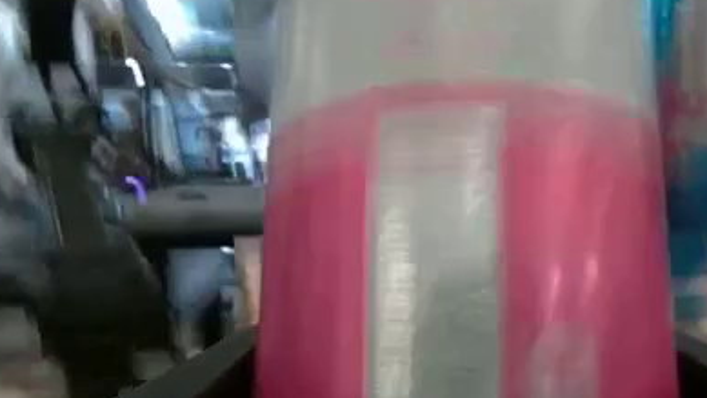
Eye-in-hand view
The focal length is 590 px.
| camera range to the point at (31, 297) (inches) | 17 |
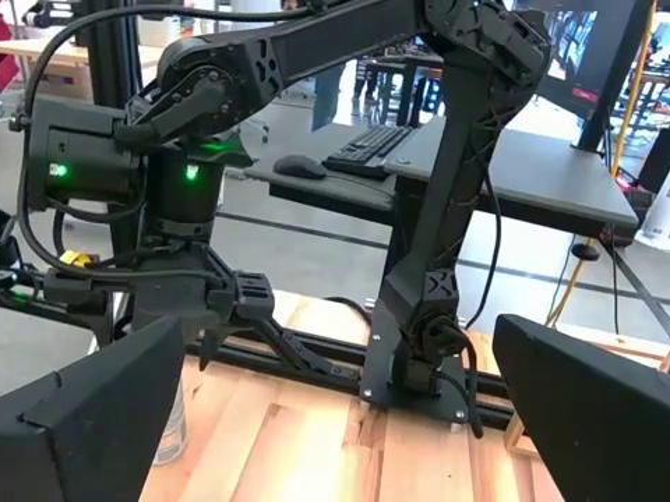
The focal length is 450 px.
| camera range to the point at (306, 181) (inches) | 40 |
